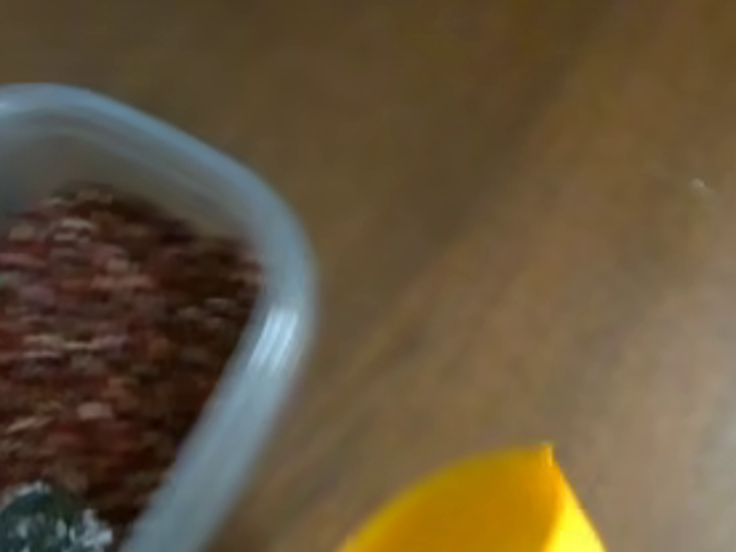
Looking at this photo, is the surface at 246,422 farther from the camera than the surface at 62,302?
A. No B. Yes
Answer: A
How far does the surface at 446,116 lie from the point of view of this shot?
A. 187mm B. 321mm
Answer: B
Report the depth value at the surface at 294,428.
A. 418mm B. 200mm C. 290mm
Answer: C
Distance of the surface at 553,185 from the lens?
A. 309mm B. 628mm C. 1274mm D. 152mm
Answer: A
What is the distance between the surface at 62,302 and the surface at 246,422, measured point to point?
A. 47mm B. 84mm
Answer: B
